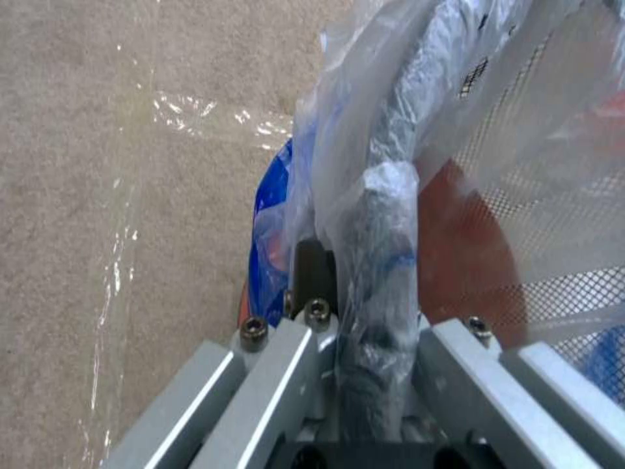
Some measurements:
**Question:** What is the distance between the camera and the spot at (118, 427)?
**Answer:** 0.30 m

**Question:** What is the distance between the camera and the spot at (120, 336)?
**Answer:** 0.32 m

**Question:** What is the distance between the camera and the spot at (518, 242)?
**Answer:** 0.21 m

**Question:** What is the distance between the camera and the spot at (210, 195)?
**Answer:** 0.38 m

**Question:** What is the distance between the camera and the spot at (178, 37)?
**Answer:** 0.41 m

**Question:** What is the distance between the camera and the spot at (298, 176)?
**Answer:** 0.16 m

